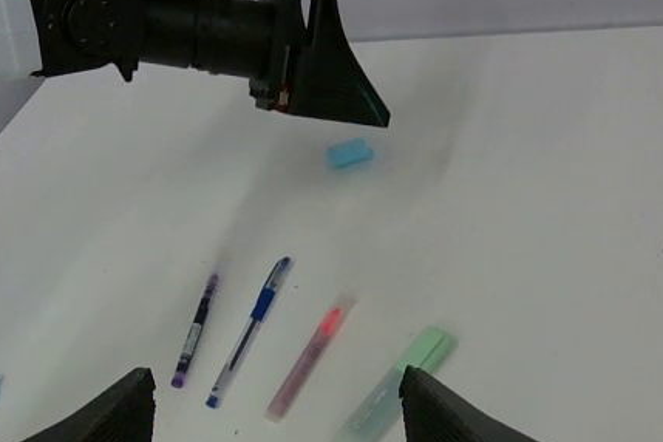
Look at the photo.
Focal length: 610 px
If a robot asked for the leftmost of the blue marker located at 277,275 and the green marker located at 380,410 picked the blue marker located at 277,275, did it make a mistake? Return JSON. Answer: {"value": "no"}
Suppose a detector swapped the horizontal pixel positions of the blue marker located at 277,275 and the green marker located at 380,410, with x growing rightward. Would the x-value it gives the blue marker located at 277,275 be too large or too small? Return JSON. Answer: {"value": "too large"}
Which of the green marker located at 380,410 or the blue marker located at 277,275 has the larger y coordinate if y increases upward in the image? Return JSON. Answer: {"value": "the blue marker"}
